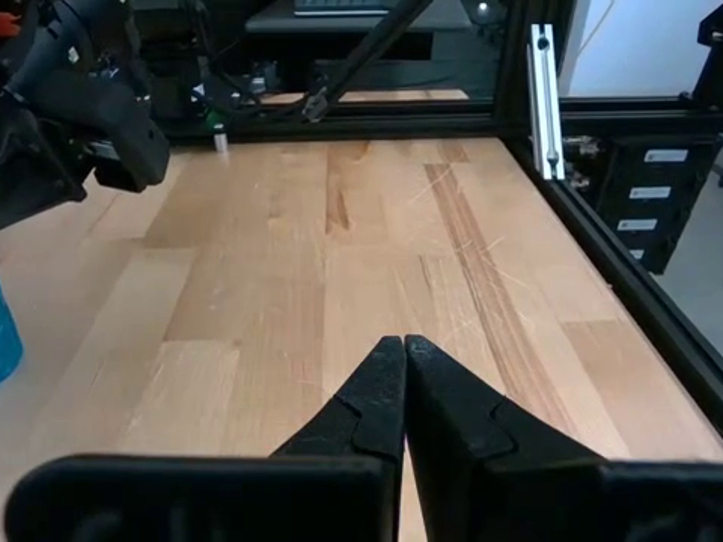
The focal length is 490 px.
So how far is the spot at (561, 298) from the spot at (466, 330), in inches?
2.9
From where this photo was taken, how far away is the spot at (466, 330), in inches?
11.5
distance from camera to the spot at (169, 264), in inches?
13.6
